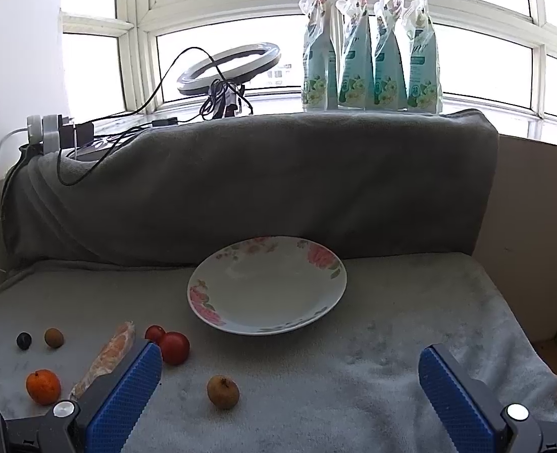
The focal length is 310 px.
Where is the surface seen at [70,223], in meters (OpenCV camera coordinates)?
(-0.329, -0.013, 0.414)

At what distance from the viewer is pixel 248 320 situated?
1.037 ft

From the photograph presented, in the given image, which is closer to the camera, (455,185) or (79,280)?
(455,185)

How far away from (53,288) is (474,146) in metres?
0.653

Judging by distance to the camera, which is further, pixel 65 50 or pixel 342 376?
pixel 65 50

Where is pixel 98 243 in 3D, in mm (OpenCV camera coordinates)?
(-281, 21, 428)

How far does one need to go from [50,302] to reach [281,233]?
0.373 m

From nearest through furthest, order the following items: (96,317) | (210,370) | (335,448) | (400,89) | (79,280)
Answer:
(335,448), (210,370), (96,317), (79,280), (400,89)

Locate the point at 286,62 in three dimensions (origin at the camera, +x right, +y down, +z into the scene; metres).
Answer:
(0.024, -0.598, 1.021)

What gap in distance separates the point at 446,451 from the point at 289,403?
0.452 feet

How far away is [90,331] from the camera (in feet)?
1.061

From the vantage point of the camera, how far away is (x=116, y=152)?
1.154 ft

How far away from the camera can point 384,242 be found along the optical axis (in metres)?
0.406

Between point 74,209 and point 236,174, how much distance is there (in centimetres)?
26.0

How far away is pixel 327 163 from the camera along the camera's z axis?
36.2 centimetres

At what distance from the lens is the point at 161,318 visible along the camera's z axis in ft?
1.112

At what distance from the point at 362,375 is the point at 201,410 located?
0.479ft

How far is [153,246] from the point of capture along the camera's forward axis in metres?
0.423

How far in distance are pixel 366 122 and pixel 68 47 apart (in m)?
0.895

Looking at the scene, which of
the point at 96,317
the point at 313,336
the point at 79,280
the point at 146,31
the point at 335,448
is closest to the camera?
the point at 335,448

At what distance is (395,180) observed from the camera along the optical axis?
361mm

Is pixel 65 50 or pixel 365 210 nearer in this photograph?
pixel 365 210

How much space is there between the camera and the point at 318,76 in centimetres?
47.6
